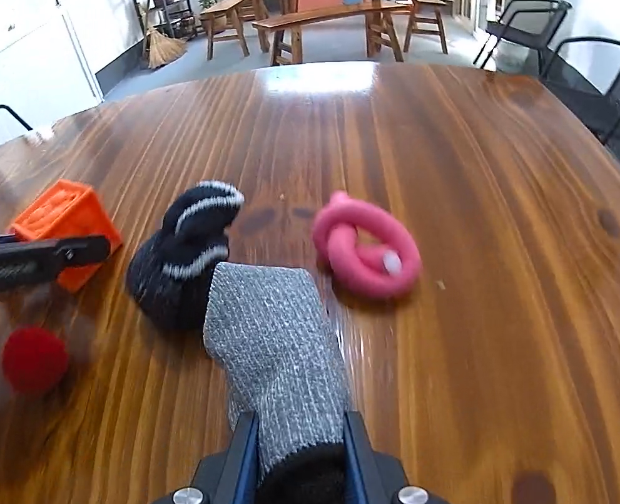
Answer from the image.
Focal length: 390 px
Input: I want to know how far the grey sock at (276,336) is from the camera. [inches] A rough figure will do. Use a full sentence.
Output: The grey sock at (276,336) has a depth from the camera of 5 inches.
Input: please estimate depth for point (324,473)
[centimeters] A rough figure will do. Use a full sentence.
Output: Relative to the camera, point (324,473) sits at a depth of 9 centimeters.
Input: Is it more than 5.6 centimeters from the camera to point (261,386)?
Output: Yes.
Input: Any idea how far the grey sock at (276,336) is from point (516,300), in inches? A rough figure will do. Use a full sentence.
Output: In the real scene, the grey sock at (276,336) and point (516,300) are separated by 6 inches, point to point.
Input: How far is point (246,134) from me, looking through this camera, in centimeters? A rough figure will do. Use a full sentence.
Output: From the viewpoint of this photo, point (246,134) is 37 centimeters away.
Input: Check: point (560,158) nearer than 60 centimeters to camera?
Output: Yes.
